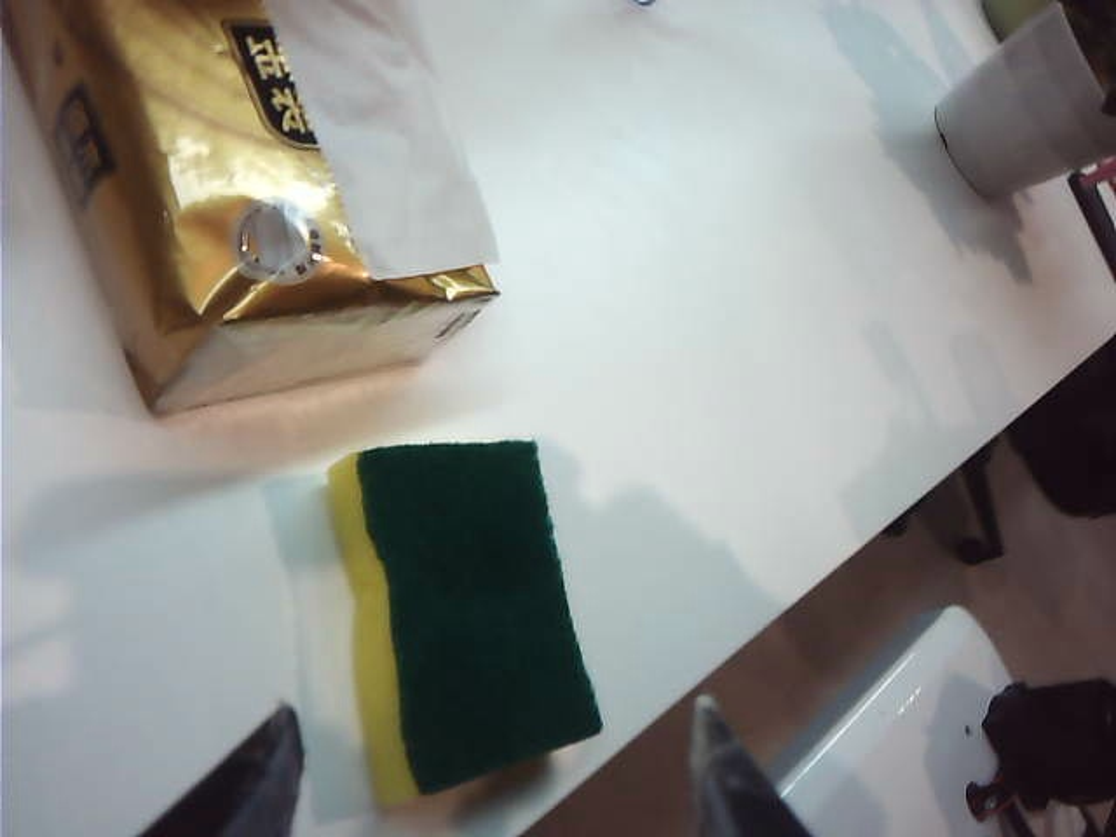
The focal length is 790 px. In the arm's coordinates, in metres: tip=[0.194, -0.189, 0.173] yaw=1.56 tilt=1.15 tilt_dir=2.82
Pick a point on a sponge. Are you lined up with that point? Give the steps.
Sponge: at (475, 687)
Going straight down, the gripper lands at: (185, 818)
Offset right in the picture ≈ 0.066 m
Offset up in the picture ≈ 0.038 m
Picture right, in the arm's axes = (cos(yaw), sin(yaw)) = (cos(1.56), sin(1.56)) = (0.011, 1.000)
Picture up, in the arm's axes = (-sin(yaw), cos(yaw)) = (-1.000, 0.011)
Move = offset right × picture right + offset up × picture up = 0.066 × (0.011, 1.000) + 0.038 × (-1.000, 0.011) = (-0.037, 0.066) m
Target = tip + move = (0.194, -0.189) + (-0.037, 0.066) = (0.157, -0.123) m
Length of the move = √((-0.037)² + 0.066²) = 0.076 m
Lined up (within 0.02 m)? 0.076 ≥ 0.02, so no
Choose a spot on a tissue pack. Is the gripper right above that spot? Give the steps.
Tissue pack: at (241, 288)
Going straight down, the gripper lands at: (185, 818)
Offset right in the picture ≈ -0.031 m, after correcting for the viewing angle (in raw pixels, the point is right of the landing spot)
Offset up in the picture ≈ 0.115 m
Picture right, in the arm's axes = (cos(yaw), sin(yaw)) = (cos(1.56), sin(1.56)) = (0.011, 1.000)
Picture up, in the arm's axes = (-sin(yaw), cos(yaw)) = (-1.000, 0.011)
Move = offset right × picture right + offset up × picture up = -0.031 × (0.011, 1.000) + 0.115 × (-1.000, 0.011) = (-0.115, -0.030) m
Target = tip + move = (0.194, -0.189) + (-0.115, -0.030) = (0.079, -0.219) m
Length of the move = √((-0.115)² + (-0.030)²) = 0.119 m
Lined up (within 0.02 m)? 0.119 ≥ 0.02, so no
